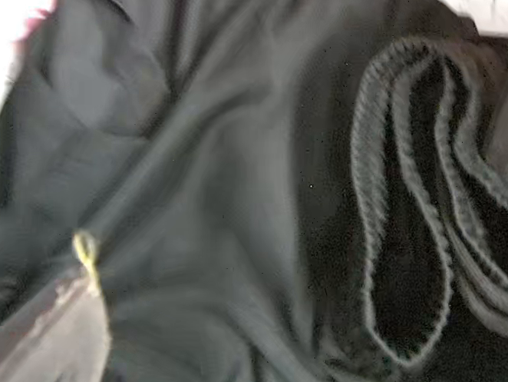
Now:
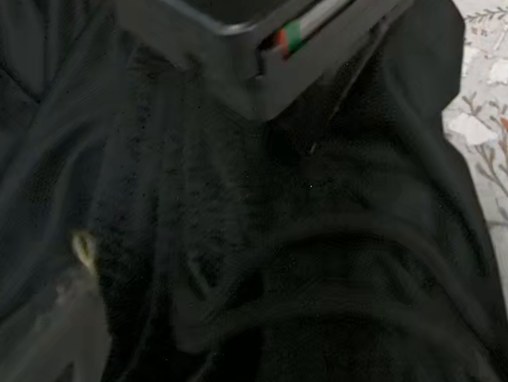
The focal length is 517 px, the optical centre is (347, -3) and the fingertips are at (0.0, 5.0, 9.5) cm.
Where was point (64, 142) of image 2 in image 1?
[216, 112]
